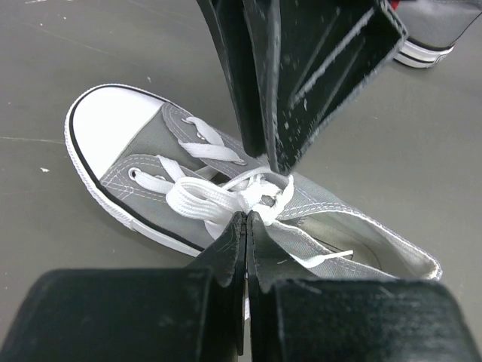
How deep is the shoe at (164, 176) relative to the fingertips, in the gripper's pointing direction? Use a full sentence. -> Counting only the direction the gripper points, the shoe at (164, 176) is ahead of the jaw tips by 4.0 centimetres.
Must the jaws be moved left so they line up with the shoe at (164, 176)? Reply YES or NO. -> YES
